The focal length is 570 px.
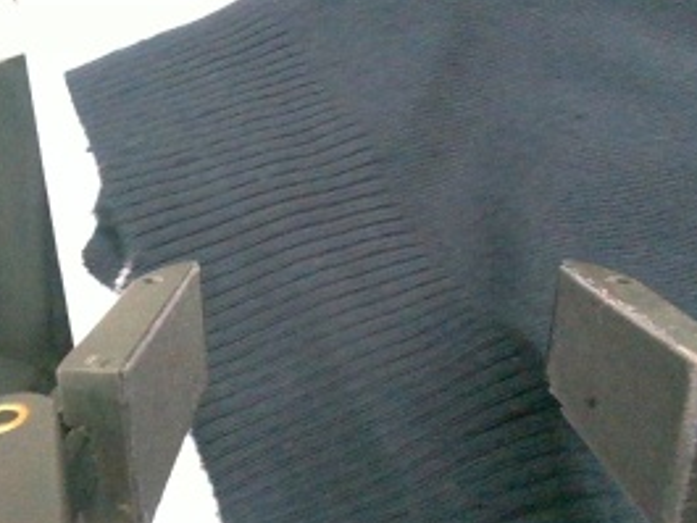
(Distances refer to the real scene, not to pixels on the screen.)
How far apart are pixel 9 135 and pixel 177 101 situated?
0.567ft

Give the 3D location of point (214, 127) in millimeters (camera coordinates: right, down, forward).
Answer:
(-40, -39, 167)

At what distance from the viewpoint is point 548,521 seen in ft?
0.307

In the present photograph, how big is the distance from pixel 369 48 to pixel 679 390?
0.473 feet

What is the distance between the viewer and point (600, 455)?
0.087 m

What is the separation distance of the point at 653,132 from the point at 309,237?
0.106 metres

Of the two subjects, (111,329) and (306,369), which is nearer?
(111,329)

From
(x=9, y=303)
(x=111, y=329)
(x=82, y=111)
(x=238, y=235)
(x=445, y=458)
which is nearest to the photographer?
(x=111, y=329)

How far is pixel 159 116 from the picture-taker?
17.1 cm

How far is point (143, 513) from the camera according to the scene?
0.235 feet

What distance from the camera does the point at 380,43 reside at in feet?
0.605

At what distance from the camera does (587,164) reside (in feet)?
0.534

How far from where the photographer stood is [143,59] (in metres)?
0.188

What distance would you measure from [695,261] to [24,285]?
268mm

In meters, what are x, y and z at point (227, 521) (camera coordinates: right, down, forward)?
(-0.026, 0.055, 0.119)

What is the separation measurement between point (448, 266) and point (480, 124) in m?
0.050

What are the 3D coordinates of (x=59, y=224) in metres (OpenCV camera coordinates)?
(-0.095, -0.012, 0.184)

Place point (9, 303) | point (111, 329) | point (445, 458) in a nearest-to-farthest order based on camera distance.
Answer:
point (111, 329) < point (445, 458) < point (9, 303)

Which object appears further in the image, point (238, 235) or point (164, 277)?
point (238, 235)

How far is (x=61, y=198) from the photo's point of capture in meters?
0.189

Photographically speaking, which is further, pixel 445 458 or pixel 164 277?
pixel 445 458

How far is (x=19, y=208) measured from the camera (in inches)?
10.89
